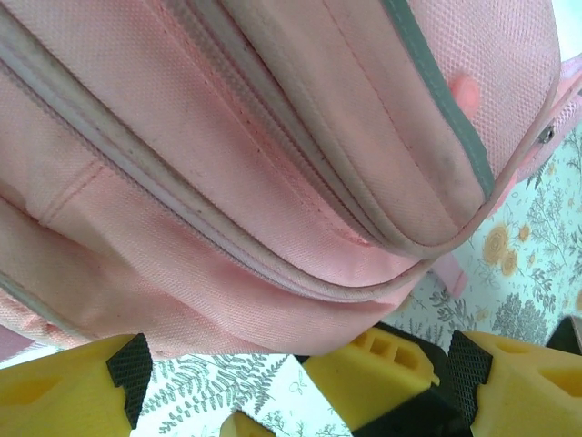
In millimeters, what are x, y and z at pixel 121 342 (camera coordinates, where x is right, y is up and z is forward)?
(-41, -29, 84)

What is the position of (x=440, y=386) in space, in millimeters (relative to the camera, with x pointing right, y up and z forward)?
(59, -68, 142)

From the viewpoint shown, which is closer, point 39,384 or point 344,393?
point 39,384

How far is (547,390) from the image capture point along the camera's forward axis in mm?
62

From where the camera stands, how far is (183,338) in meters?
0.116

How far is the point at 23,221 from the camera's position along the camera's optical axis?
0.098 metres

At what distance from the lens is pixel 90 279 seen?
0.106 m

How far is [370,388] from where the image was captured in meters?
0.154

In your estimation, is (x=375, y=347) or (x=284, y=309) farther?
(x=375, y=347)

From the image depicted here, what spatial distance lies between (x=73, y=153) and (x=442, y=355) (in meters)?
0.158

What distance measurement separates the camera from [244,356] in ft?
0.757

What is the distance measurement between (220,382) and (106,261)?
0.501 feet

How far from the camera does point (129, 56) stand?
6.8 centimetres

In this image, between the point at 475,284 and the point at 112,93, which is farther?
the point at 475,284

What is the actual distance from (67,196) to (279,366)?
0.199m

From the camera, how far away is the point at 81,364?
0.073 meters

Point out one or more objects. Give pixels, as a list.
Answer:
- grey-white zip (227, 245)
